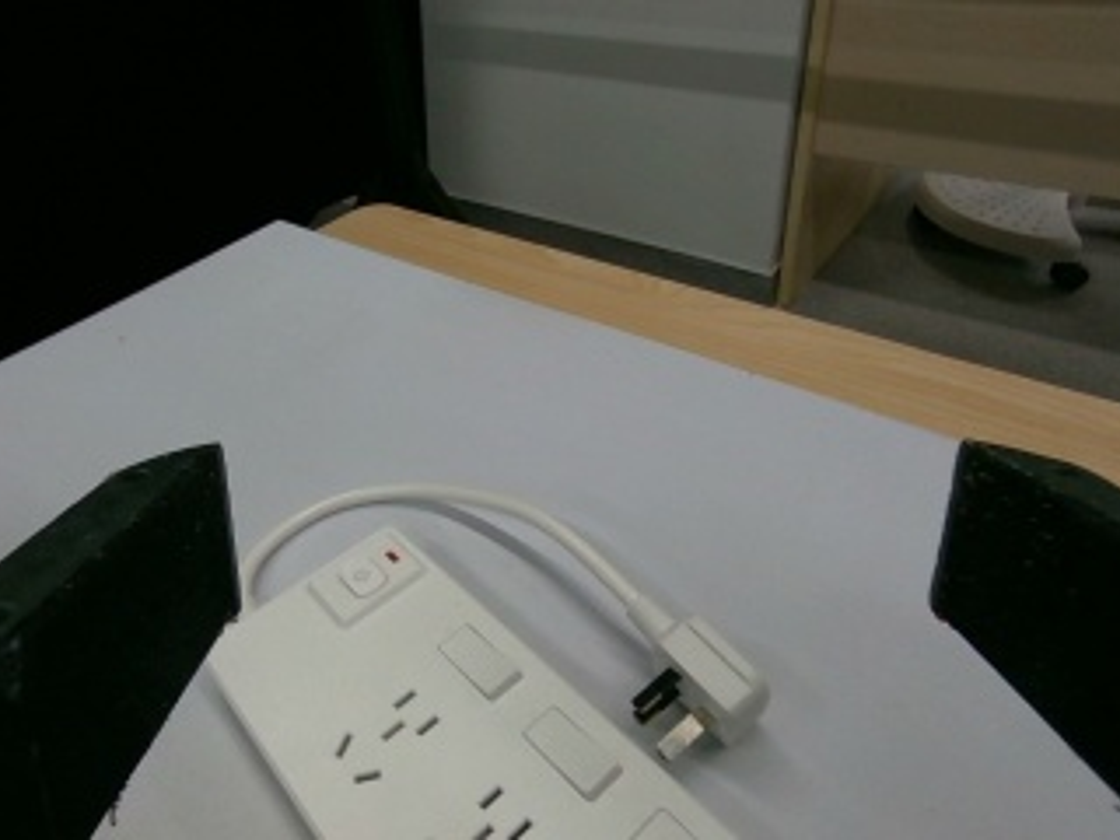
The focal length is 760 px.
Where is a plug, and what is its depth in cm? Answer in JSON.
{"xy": [712, 680], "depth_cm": 23.1}
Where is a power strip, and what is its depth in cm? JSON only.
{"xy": [428, 736], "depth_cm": 23.5}
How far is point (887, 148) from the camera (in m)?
1.314
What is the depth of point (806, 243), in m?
1.534
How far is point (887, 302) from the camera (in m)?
1.549
